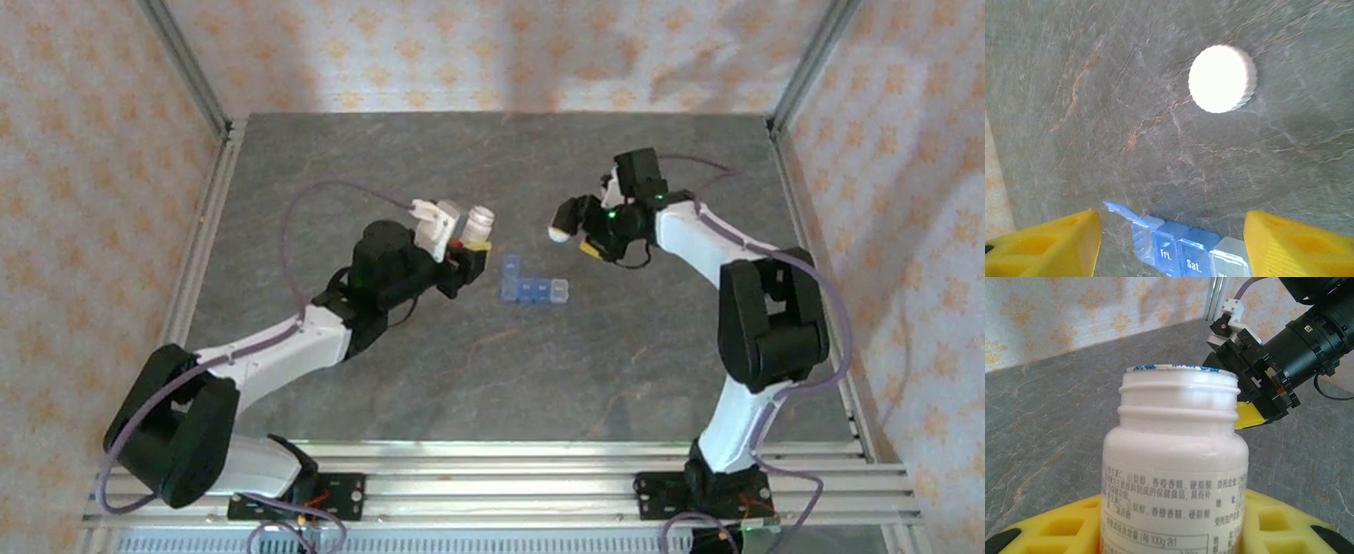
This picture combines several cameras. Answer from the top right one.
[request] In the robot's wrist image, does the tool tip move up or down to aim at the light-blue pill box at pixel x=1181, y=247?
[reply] down
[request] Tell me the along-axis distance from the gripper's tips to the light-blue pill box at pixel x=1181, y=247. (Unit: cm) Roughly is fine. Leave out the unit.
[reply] 5
